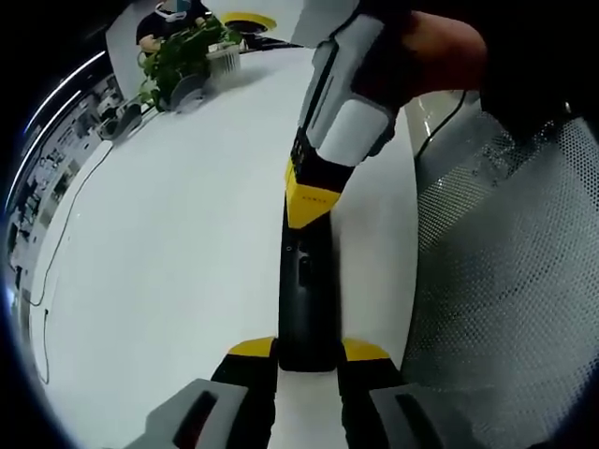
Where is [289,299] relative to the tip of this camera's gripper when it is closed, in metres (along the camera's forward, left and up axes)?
(0.004, 0.011, 0.011)

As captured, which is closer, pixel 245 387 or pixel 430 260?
pixel 245 387

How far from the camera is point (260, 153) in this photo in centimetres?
21.7

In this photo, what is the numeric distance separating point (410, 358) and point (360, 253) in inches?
3.66

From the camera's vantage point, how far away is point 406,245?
157 mm

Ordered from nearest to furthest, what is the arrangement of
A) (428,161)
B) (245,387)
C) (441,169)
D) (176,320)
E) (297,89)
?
(245,387) → (176,320) → (441,169) → (428,161) → (297,89)

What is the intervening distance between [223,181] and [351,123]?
0.173 metres

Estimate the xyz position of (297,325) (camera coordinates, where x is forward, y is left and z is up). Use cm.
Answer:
(11.9, 0.8, -5.5)

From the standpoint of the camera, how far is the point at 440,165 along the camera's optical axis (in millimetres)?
163

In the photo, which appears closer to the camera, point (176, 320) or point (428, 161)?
point (176, 320)

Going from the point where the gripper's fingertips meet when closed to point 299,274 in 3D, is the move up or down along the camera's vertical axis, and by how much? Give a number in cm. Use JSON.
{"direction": "up", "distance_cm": 2.7}

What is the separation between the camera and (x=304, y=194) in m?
0.105

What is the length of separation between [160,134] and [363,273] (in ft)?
1.510

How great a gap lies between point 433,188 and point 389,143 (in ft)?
0.331

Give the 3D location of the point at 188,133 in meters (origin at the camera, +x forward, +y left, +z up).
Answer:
(0.265, 0.215, 0.190)

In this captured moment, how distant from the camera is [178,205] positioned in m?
0.184

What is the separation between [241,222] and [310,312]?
0.101 meters

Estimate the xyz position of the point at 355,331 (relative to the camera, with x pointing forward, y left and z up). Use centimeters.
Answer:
(12.7, -3.2, -6.4)

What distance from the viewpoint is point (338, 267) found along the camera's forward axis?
0.492 feet

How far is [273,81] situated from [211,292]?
490 mm

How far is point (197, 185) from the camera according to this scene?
0.197 metres

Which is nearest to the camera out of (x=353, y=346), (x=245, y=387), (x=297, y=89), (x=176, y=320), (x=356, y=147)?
(x=245, y=387)

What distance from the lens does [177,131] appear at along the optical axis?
0.908ft

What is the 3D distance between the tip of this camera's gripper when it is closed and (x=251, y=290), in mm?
47

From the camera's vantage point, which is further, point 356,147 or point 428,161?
point 428,161

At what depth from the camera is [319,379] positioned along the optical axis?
11.1 cm

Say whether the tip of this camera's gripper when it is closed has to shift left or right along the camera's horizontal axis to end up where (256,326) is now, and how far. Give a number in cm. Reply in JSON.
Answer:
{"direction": "left", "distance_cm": 3.5}
